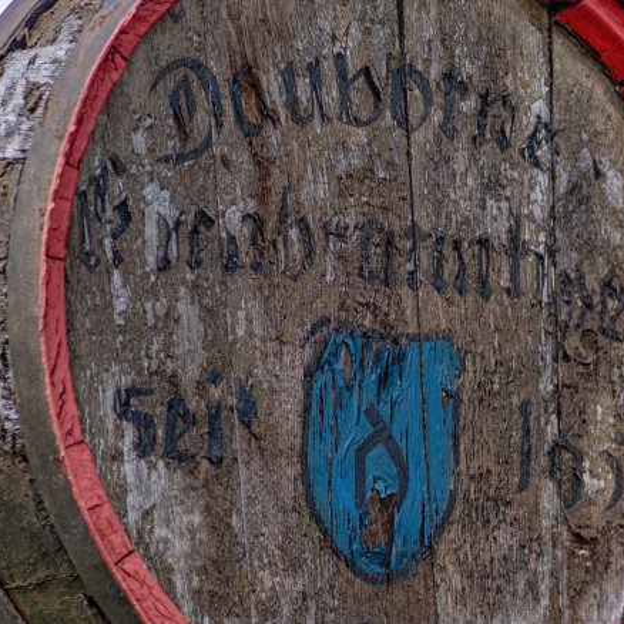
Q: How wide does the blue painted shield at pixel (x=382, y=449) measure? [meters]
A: 0.120 meters wide.
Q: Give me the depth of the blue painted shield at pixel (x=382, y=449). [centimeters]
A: Estimated at 154.4 centimeters.
